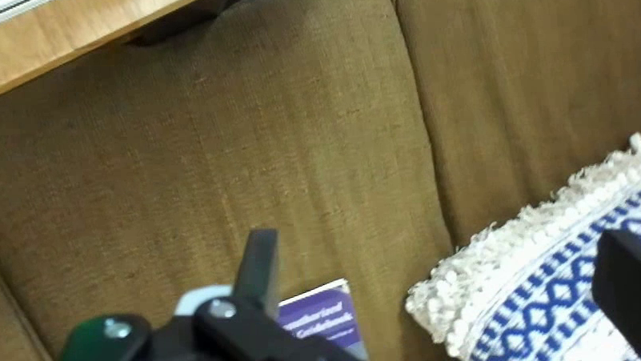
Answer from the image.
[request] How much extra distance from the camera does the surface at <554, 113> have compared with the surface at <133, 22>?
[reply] Around 41.0 centimeters.
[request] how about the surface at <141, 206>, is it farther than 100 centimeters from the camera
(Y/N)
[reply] N.
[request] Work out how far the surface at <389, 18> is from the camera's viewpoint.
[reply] Around 74.6 centimeters.
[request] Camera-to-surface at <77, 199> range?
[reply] Around 64.1 centimeters.
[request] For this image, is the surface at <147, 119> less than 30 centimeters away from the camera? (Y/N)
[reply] N.
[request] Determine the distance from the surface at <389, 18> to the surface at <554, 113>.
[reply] Around 27.8 centimeters.
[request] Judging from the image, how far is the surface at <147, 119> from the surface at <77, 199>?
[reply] Around 11.6 centimeters.
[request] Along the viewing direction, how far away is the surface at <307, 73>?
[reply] Around 70.0 centimeters.
